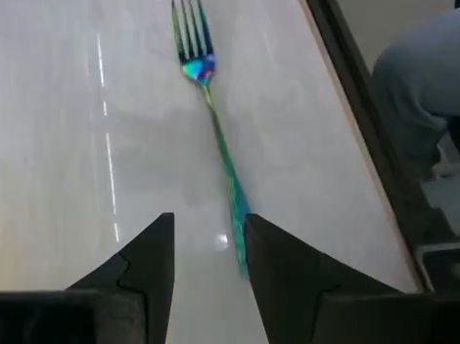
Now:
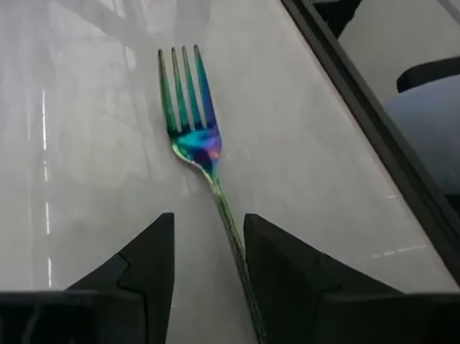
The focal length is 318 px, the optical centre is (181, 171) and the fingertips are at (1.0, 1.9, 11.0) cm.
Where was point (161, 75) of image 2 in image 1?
[174, 19]
